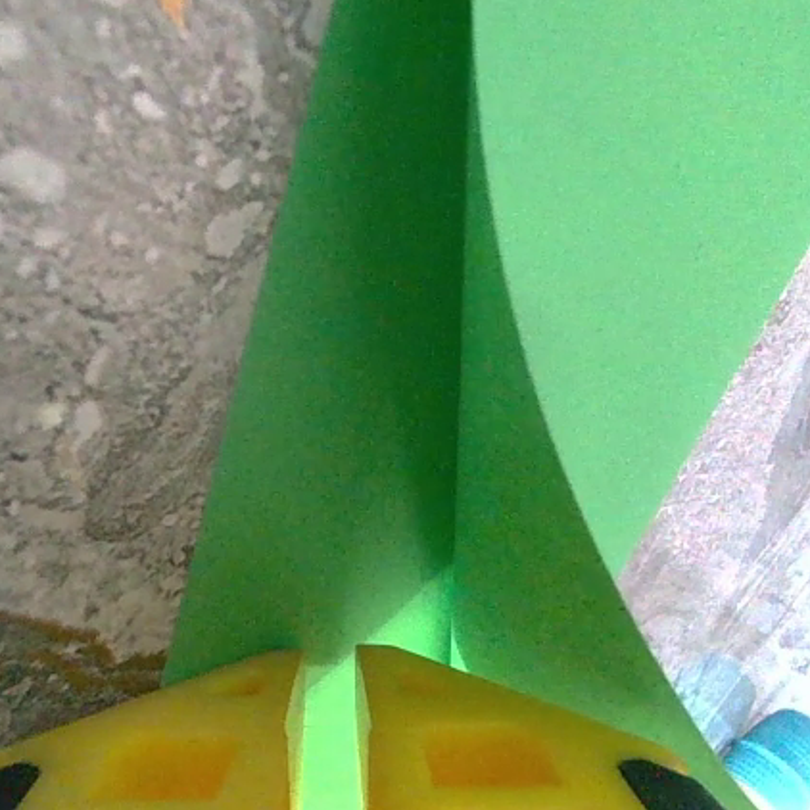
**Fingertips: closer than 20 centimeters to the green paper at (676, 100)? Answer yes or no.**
yes

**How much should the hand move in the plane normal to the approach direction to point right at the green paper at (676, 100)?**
4.2 centimeters to the right; 6.6 centimeters up

